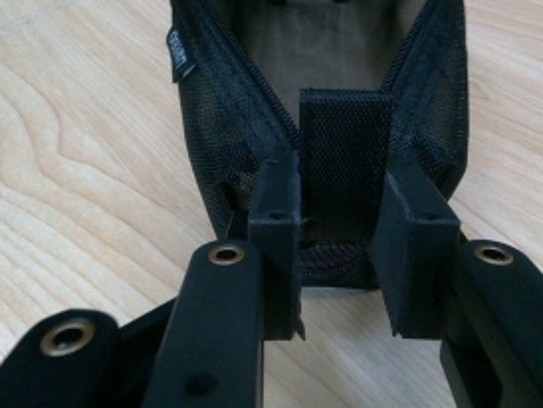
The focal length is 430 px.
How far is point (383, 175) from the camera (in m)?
0.09
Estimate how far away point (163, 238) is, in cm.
16.4
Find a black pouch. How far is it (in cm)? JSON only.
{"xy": [318, 34], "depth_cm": 24.2}
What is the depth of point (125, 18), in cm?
26.3
